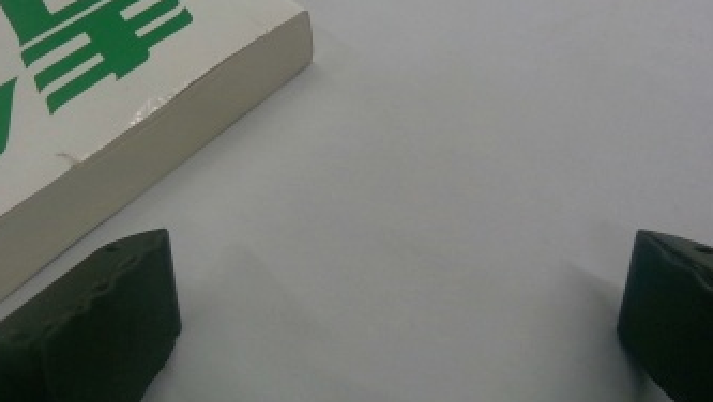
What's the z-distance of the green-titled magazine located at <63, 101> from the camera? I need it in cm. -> roughly 10.1cm
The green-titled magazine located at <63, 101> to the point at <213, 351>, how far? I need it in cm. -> roughly 6.3cm
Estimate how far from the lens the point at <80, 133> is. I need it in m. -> roughly 0.097m
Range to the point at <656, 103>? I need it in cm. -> roughly 12.5cm
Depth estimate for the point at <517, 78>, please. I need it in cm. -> roughly 12.9cm
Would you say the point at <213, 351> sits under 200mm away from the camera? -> yep
